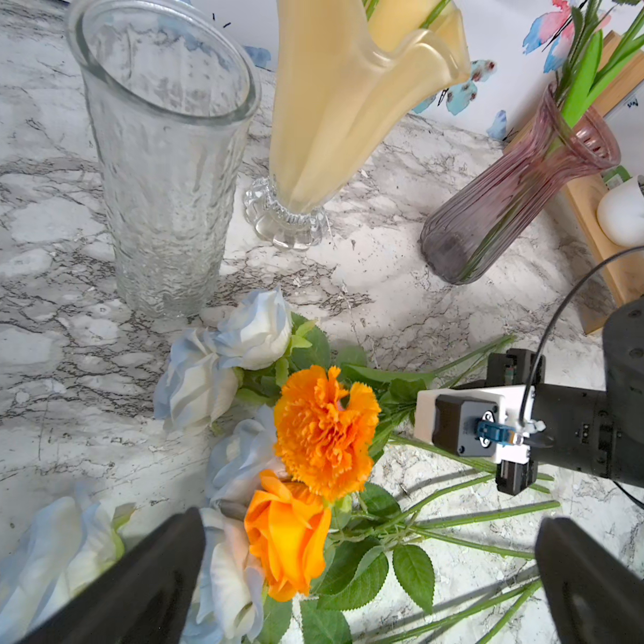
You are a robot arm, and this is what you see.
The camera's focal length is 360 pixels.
**Which way would a fan aimed from the purple vase at the orange bloom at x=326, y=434 push the air, right or left as seen by the camera?**
left

**Pulled directly away from the camera, would the purple vase lead the way ahead of the orange bloom?**
yes

**Which side edge of the image does the orange bloom manage to be nearer to than the purple vase, left or right?**
left

**In a camera coordinate system whose z axis points into the scene, would the purple vase sit at a higher z than the orange bloom?**
yes

